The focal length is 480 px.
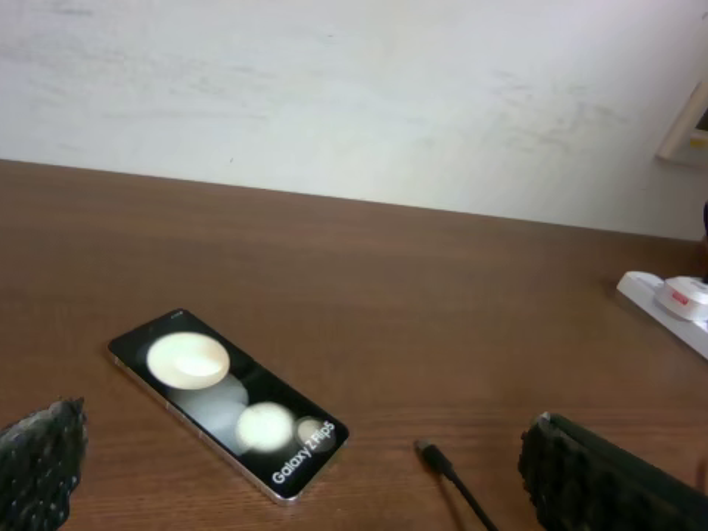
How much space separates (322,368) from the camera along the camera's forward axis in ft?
1.20

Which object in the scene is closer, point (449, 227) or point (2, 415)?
point (2, 415)

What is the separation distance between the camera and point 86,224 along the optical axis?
442 millimetres

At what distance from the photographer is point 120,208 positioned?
1.588 ft

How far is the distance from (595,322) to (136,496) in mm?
506

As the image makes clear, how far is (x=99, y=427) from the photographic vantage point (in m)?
0.27

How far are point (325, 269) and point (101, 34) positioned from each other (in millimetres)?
341

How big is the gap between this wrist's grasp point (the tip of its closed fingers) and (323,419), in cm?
23.0

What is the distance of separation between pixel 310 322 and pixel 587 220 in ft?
2.09

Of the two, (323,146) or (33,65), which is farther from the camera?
(323,146)

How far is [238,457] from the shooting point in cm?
27.0

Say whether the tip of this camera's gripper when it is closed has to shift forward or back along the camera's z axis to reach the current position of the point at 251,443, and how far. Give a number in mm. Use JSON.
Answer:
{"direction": "forward", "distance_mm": 187}

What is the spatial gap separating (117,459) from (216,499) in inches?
2.34

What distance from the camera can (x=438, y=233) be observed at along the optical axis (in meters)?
0.66

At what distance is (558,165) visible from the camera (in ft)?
2.53

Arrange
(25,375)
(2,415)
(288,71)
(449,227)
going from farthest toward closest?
(449,227) > (288,71) > (25,375) > (2,415)

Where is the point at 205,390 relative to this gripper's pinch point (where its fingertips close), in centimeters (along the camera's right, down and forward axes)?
(-8.8, 4.7, 21.0)

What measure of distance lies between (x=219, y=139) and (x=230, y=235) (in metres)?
0.15

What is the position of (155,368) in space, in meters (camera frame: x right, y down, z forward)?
(-0.132, 0.068, 0.307)

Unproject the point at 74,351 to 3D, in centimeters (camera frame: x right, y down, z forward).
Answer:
(-18.9, 5.8, 30.7)

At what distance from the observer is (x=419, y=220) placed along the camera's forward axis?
26.82 inches

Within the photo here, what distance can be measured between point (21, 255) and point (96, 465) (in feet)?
0.73

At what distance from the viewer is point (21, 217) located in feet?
1.38

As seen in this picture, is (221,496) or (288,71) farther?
(288,71)

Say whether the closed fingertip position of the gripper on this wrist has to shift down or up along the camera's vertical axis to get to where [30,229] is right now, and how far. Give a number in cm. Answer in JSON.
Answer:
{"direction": "up", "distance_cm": 6.7}

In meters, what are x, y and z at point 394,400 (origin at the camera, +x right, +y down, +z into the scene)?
(0.029, 0.100, 0.359)

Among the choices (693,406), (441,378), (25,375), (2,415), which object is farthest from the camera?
(693,406)
